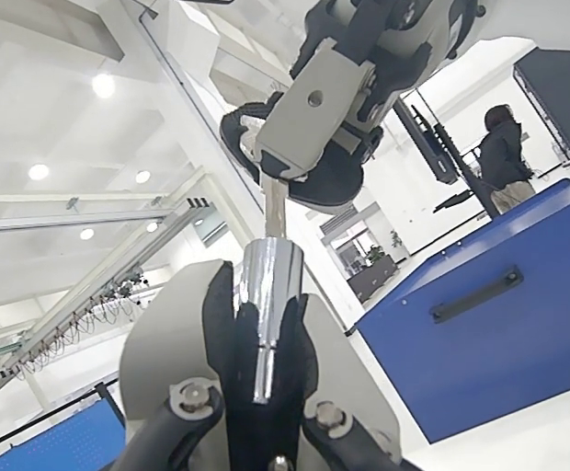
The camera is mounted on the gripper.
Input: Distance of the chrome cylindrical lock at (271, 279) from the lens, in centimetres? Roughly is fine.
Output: 13 cm
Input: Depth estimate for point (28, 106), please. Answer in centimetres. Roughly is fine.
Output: 428 cm
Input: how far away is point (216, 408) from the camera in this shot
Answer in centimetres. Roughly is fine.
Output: 9 cm
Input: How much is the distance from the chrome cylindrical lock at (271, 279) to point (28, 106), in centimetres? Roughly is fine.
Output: 500 cm
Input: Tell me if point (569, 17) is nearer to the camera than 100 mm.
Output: no
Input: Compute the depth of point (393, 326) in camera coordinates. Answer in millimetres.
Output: 741 mm
